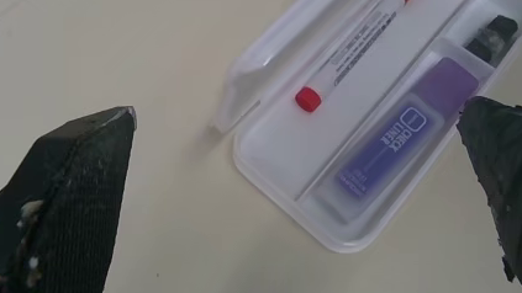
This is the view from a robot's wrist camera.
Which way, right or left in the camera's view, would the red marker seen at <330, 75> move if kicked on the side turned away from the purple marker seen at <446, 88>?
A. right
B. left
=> A. right
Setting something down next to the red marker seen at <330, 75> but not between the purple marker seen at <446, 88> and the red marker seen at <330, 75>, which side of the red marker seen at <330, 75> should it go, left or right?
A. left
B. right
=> A. left
